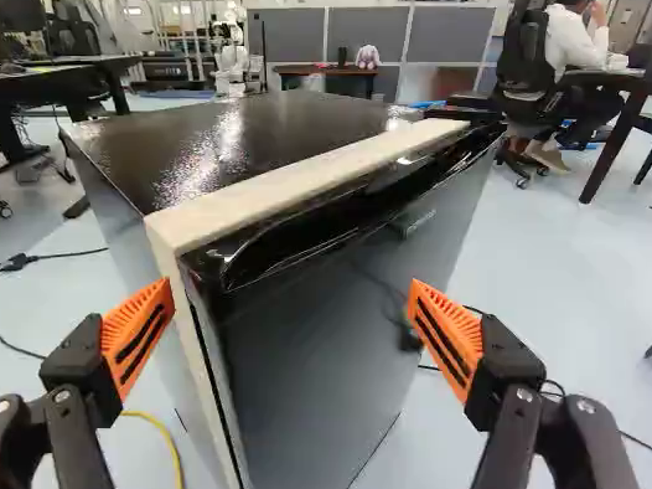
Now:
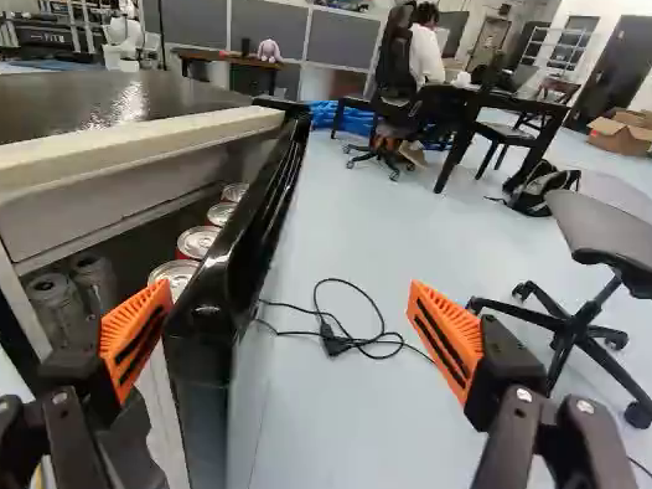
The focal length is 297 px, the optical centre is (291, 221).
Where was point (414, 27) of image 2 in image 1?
[551, 9]
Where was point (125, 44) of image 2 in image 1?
[234, 68]
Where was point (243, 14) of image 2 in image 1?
[341, 24]
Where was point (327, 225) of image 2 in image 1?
hidden
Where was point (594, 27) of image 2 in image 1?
out of view
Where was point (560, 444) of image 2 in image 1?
on the gripper
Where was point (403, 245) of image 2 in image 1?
[546, 268]
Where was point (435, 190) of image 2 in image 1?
[582, 200]
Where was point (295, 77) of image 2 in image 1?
[393, 80]
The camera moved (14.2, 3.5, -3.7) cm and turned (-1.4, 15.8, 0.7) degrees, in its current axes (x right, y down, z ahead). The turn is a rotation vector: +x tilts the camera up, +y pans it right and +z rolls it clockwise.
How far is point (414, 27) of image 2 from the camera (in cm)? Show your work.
In image 1: (551, 9)
Lens distortion: too large to triangulate
Depth ~ 207.9 cm
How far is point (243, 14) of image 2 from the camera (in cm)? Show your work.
In image 1: (341, 24)
Lens distortion: small
Without the rotation = (341, 24) rotated by (1.4, -15.8, -0.7) degrees = (256, 15)
Parallax in x = 256 - 243 = 13 px
Pixels from centre = 256 - 291 = -35 px
Depth = (focal length * move right - pixels from centre * move ahead) / parallax = (297 * 14.2 - (-35) * (-3.7)) / 13 = (4217.4 - 129.5) / 13 = 4087.9 / 13 = 314.5 cm
